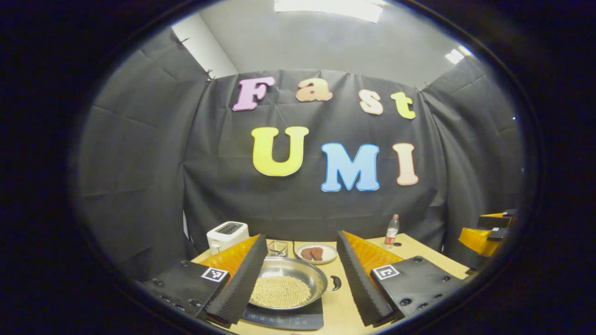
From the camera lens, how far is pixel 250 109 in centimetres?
96.9

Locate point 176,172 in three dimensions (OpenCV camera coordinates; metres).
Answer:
(-0.813, 0.031, 0.757)

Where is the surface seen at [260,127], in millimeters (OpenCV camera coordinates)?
(-252, -307, 946)

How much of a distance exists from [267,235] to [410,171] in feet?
3.588

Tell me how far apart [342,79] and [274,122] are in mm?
717

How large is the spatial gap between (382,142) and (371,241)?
0.750 m

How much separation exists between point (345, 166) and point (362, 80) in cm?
88.9

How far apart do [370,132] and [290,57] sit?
230.2cm

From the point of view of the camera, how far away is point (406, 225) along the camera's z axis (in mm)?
785

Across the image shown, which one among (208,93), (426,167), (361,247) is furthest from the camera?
(208,93)

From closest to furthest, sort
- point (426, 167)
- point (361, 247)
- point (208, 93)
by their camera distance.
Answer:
point (361, 247) < point (426, 167) < point (208, 93)

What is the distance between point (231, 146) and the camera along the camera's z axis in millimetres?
920

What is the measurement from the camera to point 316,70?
3.397ft

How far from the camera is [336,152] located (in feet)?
2.976

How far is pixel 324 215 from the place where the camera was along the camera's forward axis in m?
0.857

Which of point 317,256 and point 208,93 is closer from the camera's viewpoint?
point 317,256

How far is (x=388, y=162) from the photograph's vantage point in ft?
2.863

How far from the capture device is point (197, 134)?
91.1 cm

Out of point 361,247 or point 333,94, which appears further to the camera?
point 333,94

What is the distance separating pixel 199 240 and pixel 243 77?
1583mm

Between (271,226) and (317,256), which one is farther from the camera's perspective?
(271,226)

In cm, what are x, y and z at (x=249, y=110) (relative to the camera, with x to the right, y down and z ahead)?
(-35.2, -46.9, 96.7)

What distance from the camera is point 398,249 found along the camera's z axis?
57.8cm
